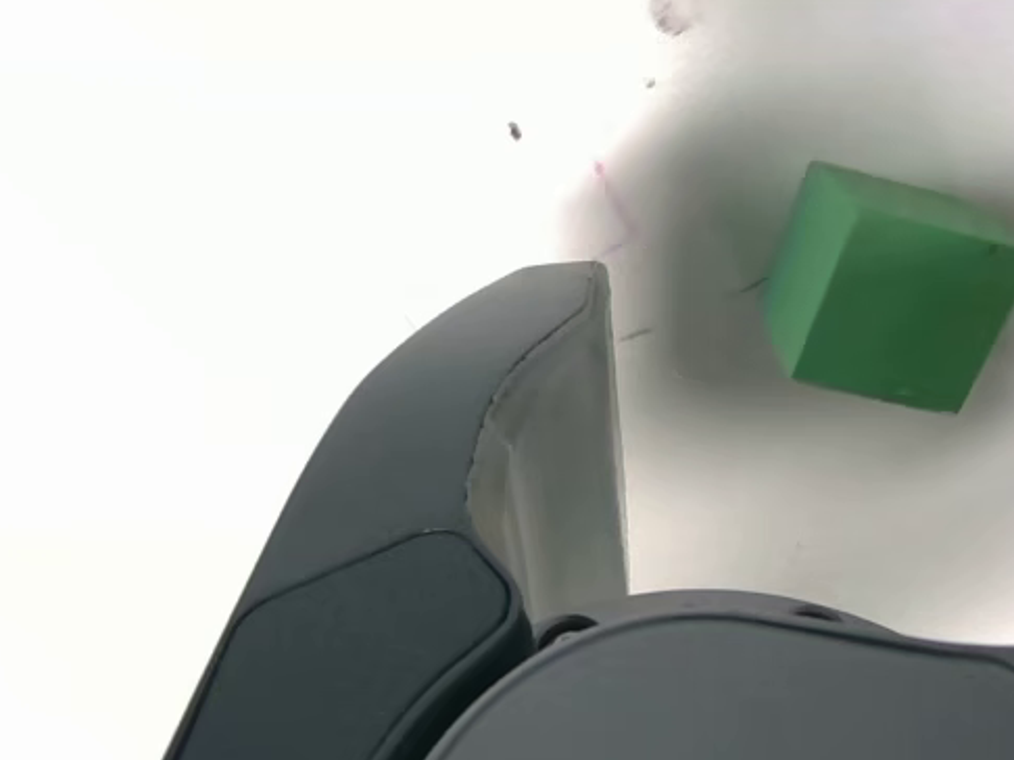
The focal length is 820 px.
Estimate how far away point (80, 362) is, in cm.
21.6
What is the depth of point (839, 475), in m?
0.233
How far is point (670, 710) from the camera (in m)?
0.055
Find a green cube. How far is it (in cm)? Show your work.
Pixel: (894, 285)
Edges: (778, 250), (996, 336)
Apparent size = sqrt((996 - 778)**2 + (336 - 250)**2) = 234 px
Actual size ~ 5.1 cm
Depth = focal length * actual size / apparent size = 820 * 5.1 / 234 = 17.9 cm
